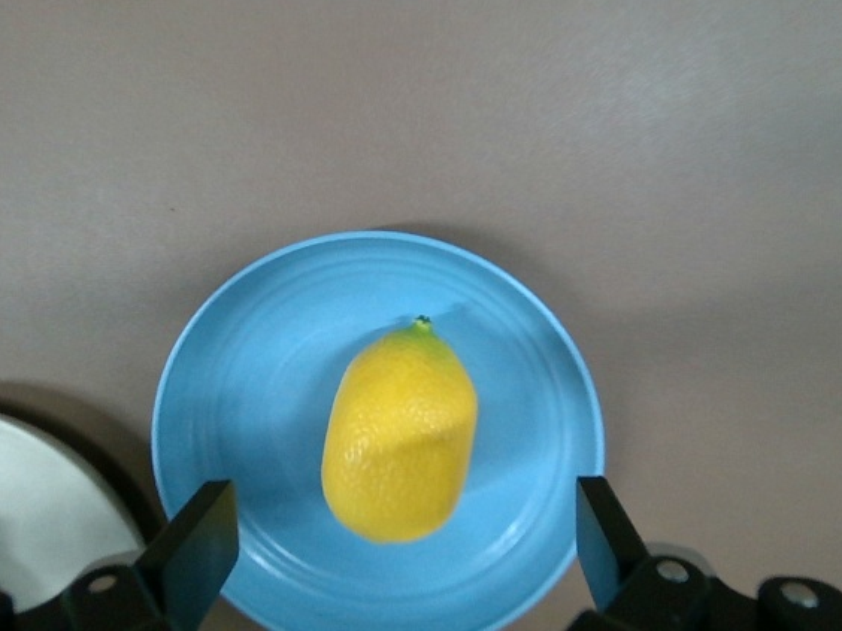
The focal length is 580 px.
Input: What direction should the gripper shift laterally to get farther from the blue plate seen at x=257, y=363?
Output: right
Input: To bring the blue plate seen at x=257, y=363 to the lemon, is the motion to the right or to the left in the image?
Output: right
